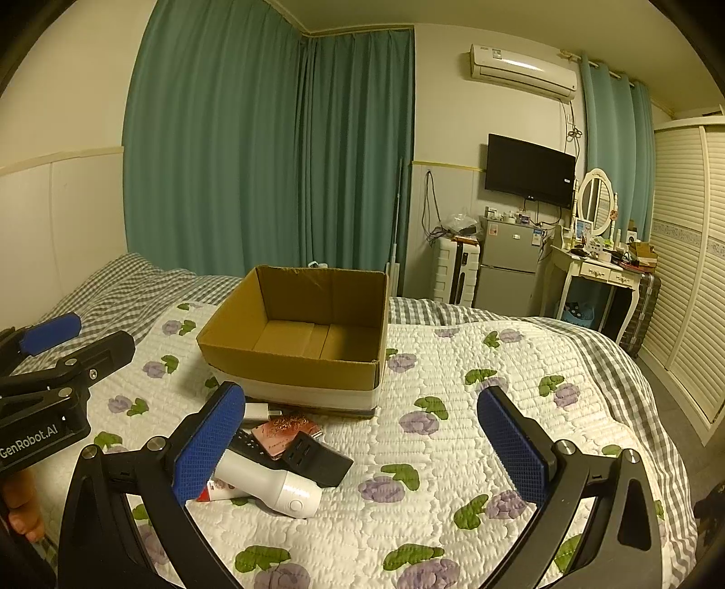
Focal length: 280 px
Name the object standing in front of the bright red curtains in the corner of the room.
The curtains are teal, not bright red.

Is pixel (176, 446) further away from the camera than pixel (240, 287)?
no

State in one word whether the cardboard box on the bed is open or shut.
Open

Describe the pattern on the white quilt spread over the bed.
It has purple flowers with green leaves.

